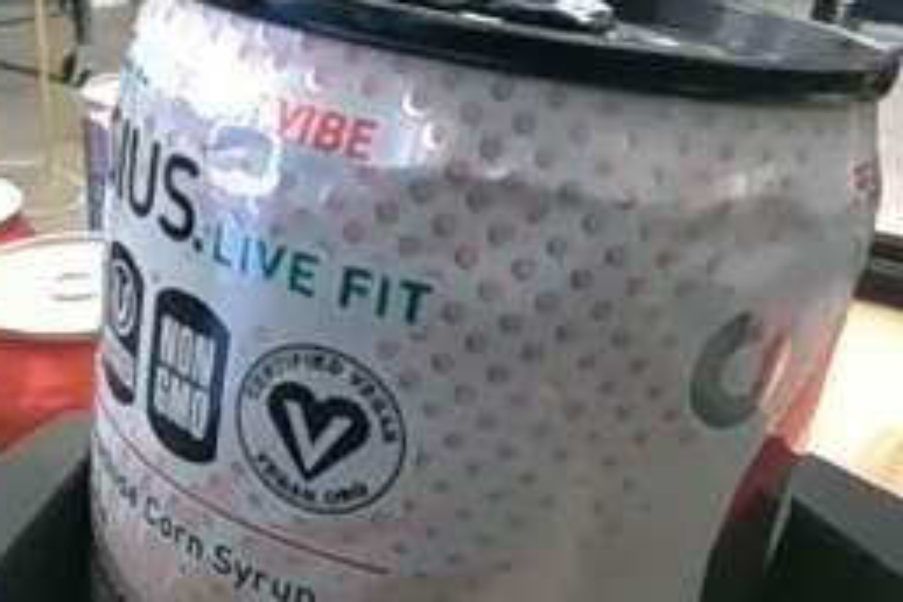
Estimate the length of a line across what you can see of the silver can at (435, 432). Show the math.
Real span ≈ 4.6 cm
Endpoints: (96, 395), (781, 471)
Span in the image = √((781 - 96)² + (471 - 395)²) = 689 px
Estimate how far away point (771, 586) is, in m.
0.087
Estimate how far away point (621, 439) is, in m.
0.066
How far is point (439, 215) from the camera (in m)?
0.062
